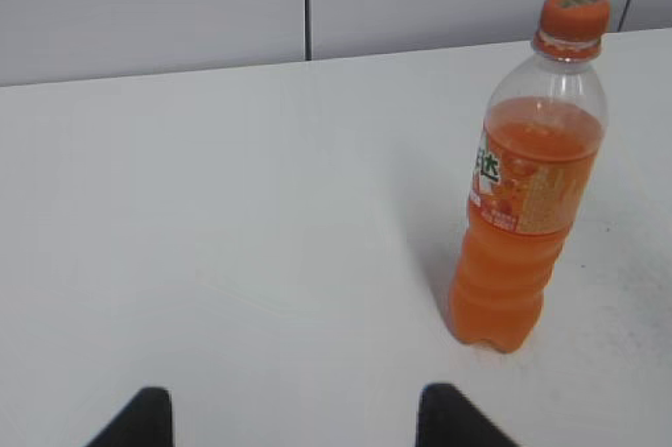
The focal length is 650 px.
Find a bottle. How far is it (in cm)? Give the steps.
Pixel: (524, 199)
Edge pixels: (478, 151), (585, 187)
Size in the image = sqrt((585 - 478)**2 + (187 - 151)**2) = 113 px
Real size ~ 5.8 cm
Distance from the camera = focal length * real size / size in the image = 650 * 5.8 / 113 = 33.4 cm
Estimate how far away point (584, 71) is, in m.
0.313
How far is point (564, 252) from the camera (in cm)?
49.4
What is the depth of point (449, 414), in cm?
10.3
